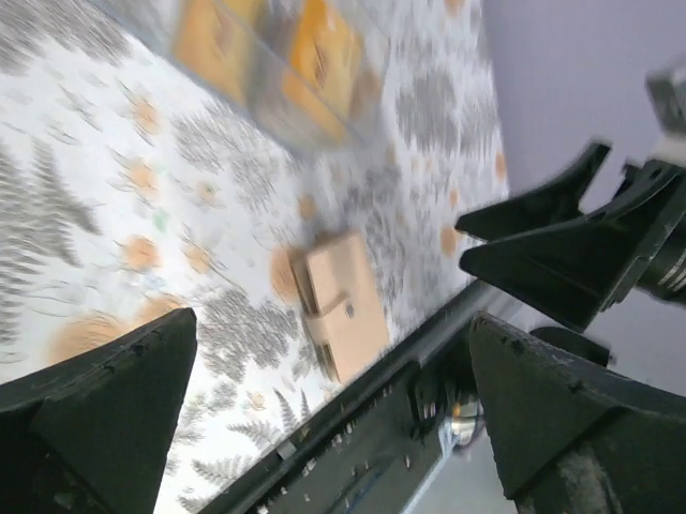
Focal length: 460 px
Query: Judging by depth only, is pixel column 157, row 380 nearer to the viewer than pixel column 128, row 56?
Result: Yes.
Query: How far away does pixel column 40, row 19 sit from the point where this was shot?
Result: About 0.22 m.
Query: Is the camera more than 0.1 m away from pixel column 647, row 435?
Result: No.
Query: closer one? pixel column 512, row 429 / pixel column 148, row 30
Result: Pixel column 512, row 429.
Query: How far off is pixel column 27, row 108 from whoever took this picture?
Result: About 0.21 m.
